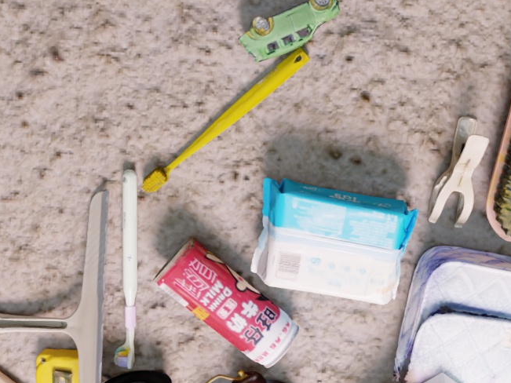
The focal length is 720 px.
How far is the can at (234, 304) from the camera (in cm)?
66.2
